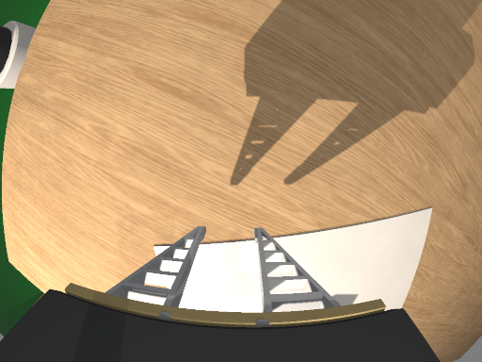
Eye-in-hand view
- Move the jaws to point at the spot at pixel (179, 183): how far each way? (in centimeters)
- left 4.6 centimetres, then up 2.5 centimetres
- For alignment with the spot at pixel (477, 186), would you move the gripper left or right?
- right
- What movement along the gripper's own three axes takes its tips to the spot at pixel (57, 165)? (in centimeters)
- left 18.8 centimetres, then up 4.5 centimetres, then forward 3.0 centimetres
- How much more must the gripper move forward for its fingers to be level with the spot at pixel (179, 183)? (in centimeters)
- 3.4 centimetres
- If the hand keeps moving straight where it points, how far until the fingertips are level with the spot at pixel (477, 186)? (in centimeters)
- 4.7 centimetres
